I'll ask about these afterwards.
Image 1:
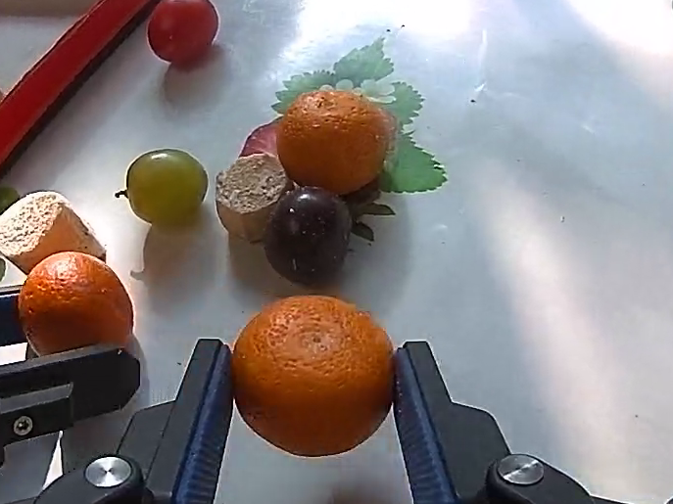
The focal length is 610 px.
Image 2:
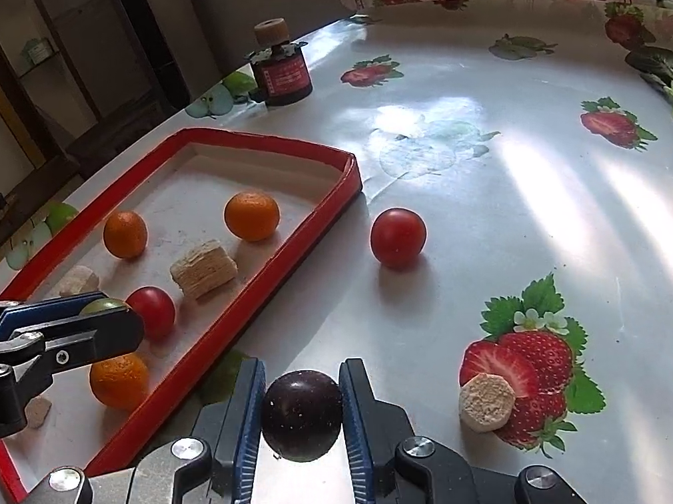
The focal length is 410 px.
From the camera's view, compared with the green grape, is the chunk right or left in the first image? Left.
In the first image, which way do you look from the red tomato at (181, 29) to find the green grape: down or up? Down.
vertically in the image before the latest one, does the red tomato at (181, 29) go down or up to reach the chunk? Down.
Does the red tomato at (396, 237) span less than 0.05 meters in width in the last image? Yes.
